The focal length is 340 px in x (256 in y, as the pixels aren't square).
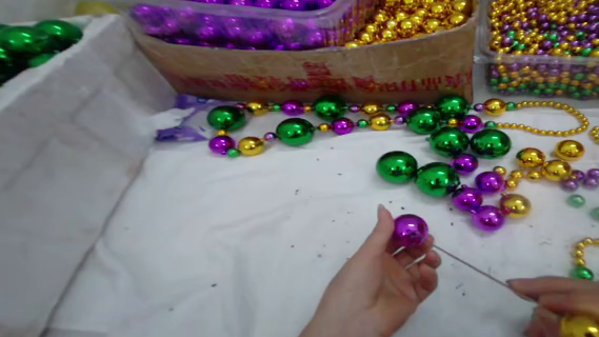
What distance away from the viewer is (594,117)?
16.84 inches

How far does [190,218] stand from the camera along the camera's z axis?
1.703ft

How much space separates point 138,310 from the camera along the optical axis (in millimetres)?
445

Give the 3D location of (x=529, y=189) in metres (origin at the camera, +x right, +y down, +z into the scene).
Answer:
(0.292, 0.042, 0.388)

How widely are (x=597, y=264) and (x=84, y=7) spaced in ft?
3.30

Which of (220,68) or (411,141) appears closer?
(411,141)

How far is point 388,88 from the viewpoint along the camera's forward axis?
496 mm

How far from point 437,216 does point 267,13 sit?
389 millimetres

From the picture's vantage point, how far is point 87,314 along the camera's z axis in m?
0.46

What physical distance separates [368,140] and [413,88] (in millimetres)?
131

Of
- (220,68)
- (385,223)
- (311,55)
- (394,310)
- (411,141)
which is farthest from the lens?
(220,68)

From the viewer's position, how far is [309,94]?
1.909 feet

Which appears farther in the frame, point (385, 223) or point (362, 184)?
point (362, 184)

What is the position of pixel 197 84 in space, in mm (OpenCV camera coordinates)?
(-175, -201, 649)

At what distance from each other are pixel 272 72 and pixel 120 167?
0.888 feet

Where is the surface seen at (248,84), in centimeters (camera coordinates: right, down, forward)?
(-8.4, -18.6, 59.0)

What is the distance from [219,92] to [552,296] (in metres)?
0.63

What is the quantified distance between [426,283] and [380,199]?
172mm

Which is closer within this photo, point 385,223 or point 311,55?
point 385,223

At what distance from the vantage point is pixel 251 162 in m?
0.56

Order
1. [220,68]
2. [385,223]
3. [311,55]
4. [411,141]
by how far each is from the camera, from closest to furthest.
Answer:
1. [385,223]
2. [311,55]
3. [411,141]
4. [220,68]

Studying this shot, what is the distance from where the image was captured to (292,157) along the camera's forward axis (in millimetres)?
545

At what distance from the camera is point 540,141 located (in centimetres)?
42.7
